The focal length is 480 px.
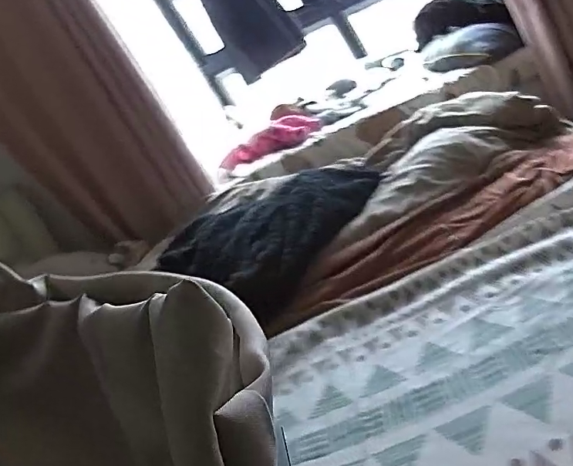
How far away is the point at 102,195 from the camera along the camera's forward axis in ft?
5.555

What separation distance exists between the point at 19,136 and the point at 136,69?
550 millimetres

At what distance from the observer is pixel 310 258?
991 mm

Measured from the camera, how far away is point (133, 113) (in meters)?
1.570

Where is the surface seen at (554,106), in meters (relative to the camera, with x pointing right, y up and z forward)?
(0.910, 0.465, 1.411)

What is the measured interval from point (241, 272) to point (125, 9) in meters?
1.600

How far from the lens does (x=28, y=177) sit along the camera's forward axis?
169.4 centimetres

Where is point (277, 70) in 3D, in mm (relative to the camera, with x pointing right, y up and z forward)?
(-32, 852, 2400)

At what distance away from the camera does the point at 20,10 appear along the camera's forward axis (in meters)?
1.435

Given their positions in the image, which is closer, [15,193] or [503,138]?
[503,138]

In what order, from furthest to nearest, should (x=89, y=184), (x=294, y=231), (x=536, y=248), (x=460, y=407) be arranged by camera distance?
(x=89, y=184)
(x=294, y=231)
(x=536, y=248)
(x=460, y=407)

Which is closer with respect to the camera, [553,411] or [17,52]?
[553,411]

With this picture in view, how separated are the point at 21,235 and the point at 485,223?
160.8cm

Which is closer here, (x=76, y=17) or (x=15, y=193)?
(x=76, y=17)

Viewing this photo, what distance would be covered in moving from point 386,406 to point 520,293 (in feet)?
0.853

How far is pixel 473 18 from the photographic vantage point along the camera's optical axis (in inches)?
64.77

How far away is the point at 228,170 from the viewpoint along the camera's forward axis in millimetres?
1939

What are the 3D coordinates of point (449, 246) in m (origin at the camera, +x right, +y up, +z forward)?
(0.305, -0.017, 0.857)

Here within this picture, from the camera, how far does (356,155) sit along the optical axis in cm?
160.5

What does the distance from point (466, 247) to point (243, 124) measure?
1772 mm

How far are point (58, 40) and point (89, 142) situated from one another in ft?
1.344

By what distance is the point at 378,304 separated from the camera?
79.4 centimetres

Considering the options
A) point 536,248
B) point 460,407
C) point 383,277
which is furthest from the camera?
point 383,277
